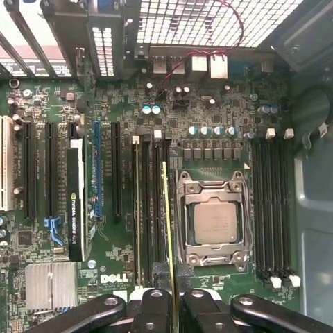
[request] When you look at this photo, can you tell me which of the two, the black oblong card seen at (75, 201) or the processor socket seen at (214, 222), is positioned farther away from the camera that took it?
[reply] processor socket
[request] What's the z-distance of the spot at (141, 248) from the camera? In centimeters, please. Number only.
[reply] 26
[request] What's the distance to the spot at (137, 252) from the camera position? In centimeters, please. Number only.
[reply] 26
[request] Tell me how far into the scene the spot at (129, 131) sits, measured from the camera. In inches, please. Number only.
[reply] 11
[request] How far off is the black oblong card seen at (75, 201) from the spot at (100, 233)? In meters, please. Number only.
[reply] 0.08
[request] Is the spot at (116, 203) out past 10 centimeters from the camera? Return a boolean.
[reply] True
